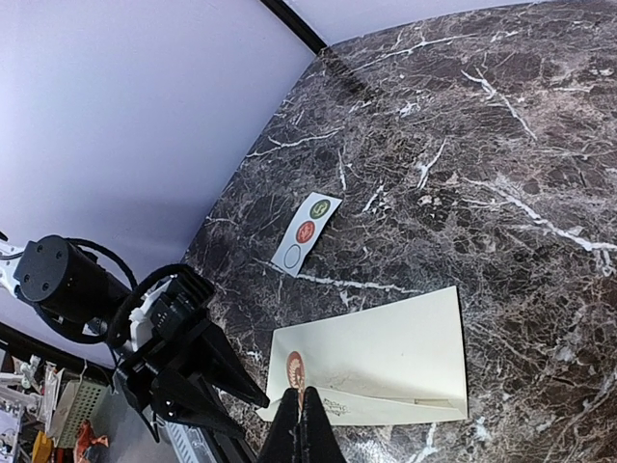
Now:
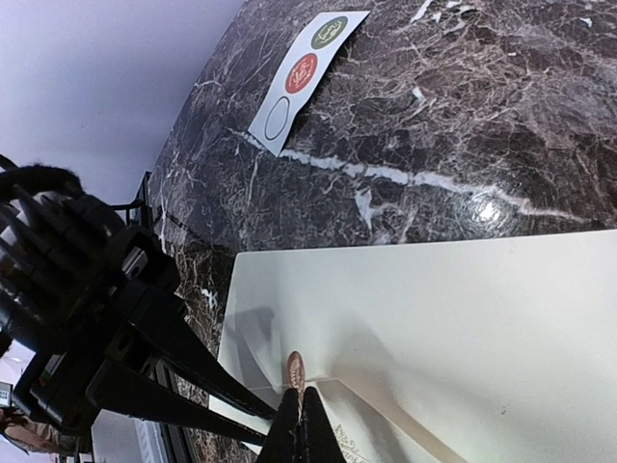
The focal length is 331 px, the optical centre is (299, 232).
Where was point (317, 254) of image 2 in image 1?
[324, 320]
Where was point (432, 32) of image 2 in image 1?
[372, 219]
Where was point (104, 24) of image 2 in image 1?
[140, 160]
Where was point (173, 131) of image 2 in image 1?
[189, 252]
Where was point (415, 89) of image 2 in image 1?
[364, 247]
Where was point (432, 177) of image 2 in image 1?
[371, 284]
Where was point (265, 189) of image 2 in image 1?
[289, 294]
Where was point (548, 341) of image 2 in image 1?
[413, 330]
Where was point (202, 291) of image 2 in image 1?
[248, 353]
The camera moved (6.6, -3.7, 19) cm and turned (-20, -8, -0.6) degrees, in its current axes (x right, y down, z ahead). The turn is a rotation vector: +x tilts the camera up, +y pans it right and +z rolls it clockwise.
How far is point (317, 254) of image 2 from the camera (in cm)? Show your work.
Match in image 1: (324, 320)
Lens distortion: small
With the camera's turn undone = (324, 320) rotated by (20, 8, 0.6) degrees = (370, 203)
Disparity in x = 370 - 317 = 53 px
Pixels from centre = 370 - 299 = 71 px
Depth = (focal length * move right - pixels from centre * move ahead) / disparity = (331 * 6.6 - 71 * 19) / 53 = (2184.6 - 1349) / 53 = 835.6 / 53 = 15.8 cm
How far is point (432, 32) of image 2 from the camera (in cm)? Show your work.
Match in image 1: (372, 219)
Lens distortion: too large to triangulate
Depth by eye ~ 13.1 cm
